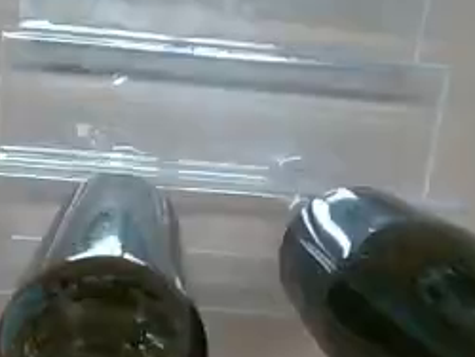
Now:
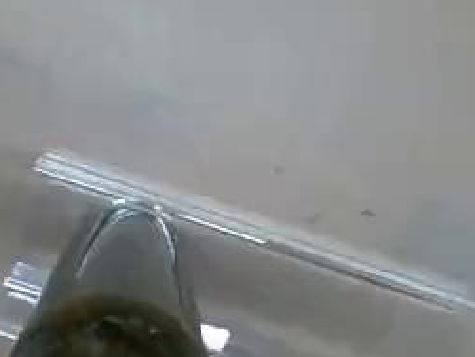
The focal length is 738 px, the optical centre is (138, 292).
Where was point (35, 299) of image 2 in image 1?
[51, 45]
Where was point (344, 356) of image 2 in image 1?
[328, 33]
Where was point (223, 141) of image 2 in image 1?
out of view
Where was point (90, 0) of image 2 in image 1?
out of view
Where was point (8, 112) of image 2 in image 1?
out of view
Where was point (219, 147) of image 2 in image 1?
out of view
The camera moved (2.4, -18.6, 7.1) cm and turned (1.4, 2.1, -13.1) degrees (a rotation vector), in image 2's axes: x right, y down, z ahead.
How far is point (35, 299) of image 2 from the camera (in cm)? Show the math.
In image 1: (51, 45)
Lens distortion: small
Corrected for the turn = (51, 45) rotated by (-1.4, -2.1, 13.1) degrees = (81, 48)
Parallax in y = 48 - 299 = -251 px
Pixels from centre = 48 - 292 = -244 px
Depth = (focal length * move down - pixels from centre * move ahead) / parallax = (738 * (-18.6) - (-244) * 7.1) / (-251) = (-13726.8 - (-1732.4)) / (-251) = -11994.4 / (-251) = 47.8 cm
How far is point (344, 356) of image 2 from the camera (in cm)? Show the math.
In image 1: (328, 33)
Lens distortion: small
Corrected for the turn = (328, 33) rotated by (-1.4, -2.1, 13.1) degrees = (349, 101)
Parallax in y = 101 - 356 = -255 px
Pixels from centre = 101 - 292 = -191 px
Depth = (focal length * move down - pixels from centre * move ahead) / parallax = (738 * (-18.6) - (-191) * 7.1) / (-255) = (-13726.8 - (-1356.1)) / (-255) = -12370.7 / (-255) = 48.5 cm
